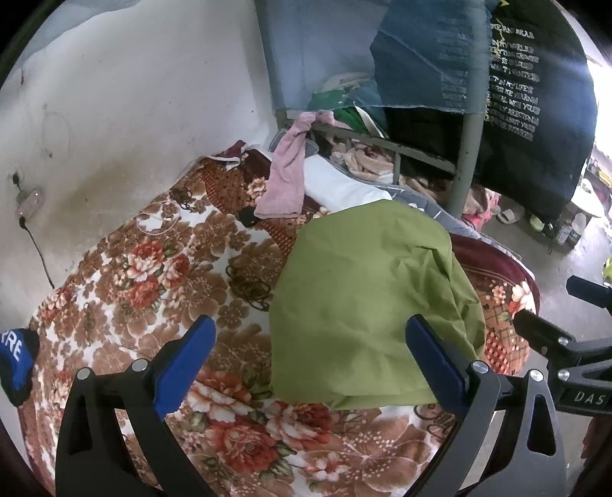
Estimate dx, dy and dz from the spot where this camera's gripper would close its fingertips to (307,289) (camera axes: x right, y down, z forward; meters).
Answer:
(-0.003, 0.019, 0.216)

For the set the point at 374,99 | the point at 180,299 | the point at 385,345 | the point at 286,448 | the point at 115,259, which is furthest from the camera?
the point at 374,99

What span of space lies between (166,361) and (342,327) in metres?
0.250

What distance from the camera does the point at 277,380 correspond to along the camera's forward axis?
276mm

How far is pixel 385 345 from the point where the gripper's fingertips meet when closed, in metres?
0.179

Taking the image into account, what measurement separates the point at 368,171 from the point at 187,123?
734 mm

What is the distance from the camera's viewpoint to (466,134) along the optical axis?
41.2 centimetres

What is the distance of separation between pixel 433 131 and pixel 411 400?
62.1cm

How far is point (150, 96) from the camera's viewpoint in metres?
0.588

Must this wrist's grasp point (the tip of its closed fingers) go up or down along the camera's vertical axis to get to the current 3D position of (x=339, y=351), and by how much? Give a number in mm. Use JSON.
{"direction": "down", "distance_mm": 81}

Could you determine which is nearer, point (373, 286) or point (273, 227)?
point (373, 286)

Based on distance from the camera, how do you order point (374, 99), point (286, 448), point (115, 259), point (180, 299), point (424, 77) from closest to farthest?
1. point (286, 448)
2. point (424, 77)
3. point (180, 299)
4. point (115, 259)
5. point (374, 99)

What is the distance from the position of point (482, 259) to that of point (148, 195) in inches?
45.87

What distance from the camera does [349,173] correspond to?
0.779 meters

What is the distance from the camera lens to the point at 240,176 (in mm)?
889

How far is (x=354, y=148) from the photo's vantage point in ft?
2.448

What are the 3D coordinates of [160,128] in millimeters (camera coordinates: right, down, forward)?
(-586, -489, 692)

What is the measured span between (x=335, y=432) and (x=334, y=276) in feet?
0.925

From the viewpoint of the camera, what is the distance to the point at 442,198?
615 millimetres

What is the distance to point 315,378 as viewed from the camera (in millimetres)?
249

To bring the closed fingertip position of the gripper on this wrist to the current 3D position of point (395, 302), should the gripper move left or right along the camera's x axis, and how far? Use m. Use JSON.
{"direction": "right", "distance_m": 0.123}

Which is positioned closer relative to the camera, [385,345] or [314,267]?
[385,345]

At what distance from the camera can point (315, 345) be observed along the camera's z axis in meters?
0.279

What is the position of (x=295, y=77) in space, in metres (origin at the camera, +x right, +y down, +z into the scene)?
(-0.071, -0.830, 0.887)

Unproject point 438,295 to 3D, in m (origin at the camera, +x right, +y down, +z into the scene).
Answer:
(0.195, 0.063, 0.319)

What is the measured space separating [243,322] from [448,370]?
1.701 feet
